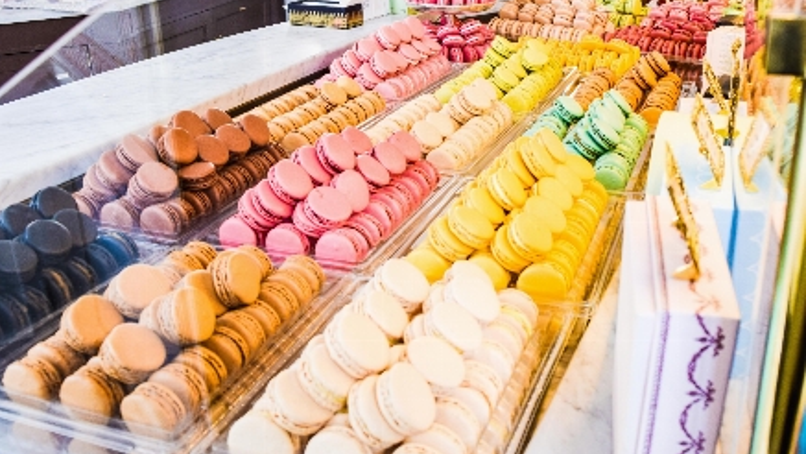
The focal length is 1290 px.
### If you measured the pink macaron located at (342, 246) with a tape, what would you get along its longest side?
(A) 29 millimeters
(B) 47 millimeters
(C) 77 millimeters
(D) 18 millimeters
(B) 47 millimeters

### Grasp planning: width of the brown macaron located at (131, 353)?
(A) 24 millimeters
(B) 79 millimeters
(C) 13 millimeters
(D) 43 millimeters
(D) 43 millimeters

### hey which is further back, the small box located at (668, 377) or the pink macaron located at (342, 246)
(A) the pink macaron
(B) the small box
(A) the pink macaron

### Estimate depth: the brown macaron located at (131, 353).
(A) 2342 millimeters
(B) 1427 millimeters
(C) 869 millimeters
(C) 869 millimeters

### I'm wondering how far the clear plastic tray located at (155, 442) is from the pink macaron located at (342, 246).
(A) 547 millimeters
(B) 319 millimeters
(B) 319 millimeters

